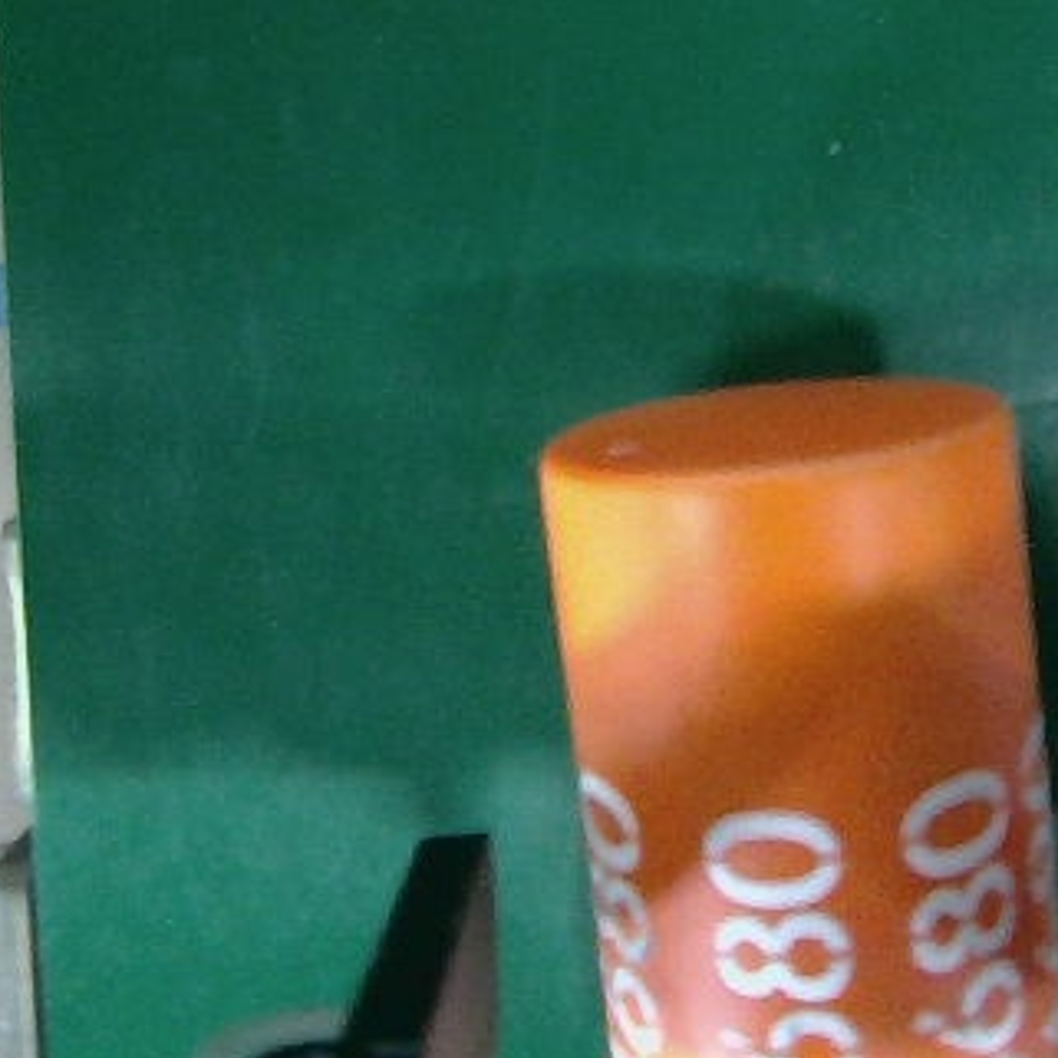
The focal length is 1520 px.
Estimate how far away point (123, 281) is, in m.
0.163
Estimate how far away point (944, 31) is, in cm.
16.3
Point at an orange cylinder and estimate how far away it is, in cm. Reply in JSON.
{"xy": [789, 561], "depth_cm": 12.8}
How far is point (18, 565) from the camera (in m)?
0.167
